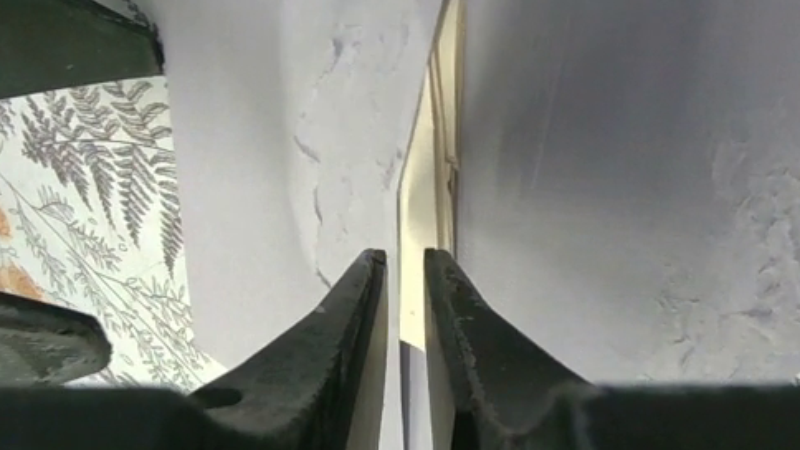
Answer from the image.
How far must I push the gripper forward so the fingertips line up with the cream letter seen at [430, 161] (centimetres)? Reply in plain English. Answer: Along the tool axis, the cream letter seen at [430, 161] sits beyond the tool tip by 2 cm.
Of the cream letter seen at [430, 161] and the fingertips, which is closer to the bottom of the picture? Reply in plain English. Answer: The fingertips are closer to the bottom edge than the cream letter seen at [430, 161].
